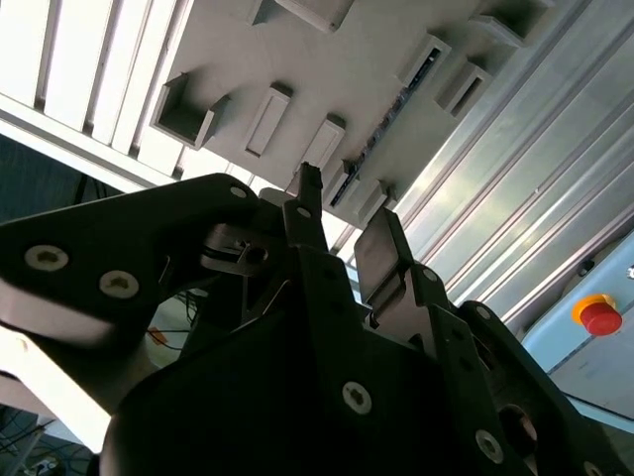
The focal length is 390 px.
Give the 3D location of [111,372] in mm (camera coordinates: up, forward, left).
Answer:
(-24, 67, 35)

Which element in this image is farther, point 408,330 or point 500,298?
point 500,298

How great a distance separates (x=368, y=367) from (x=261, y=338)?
21mm

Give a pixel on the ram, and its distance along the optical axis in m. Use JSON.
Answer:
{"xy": [391, 120], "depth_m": 0.291}

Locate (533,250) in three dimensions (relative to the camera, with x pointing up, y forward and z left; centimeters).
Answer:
(-1.4, 36.5, -20.4)

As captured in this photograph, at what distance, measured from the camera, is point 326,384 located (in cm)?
6.6

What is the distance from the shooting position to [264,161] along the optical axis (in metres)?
0.33

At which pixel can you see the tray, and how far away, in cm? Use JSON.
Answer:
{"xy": [328, 69], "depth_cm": 28.5}

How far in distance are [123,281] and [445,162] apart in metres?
0.30

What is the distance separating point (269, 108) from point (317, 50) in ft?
0.17

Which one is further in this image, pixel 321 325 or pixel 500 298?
pixel 500 298

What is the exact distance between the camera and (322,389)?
0.07 meters

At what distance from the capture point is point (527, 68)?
0.28 m

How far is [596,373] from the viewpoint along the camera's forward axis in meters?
0.40

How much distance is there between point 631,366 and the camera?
394mm

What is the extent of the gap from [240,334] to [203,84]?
0.874 ft

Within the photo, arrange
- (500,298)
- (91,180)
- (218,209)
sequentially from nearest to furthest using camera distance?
(218,209)
(500,298)
(91,180)

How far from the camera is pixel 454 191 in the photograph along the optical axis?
0.34 metres

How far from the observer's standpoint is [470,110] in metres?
0.30
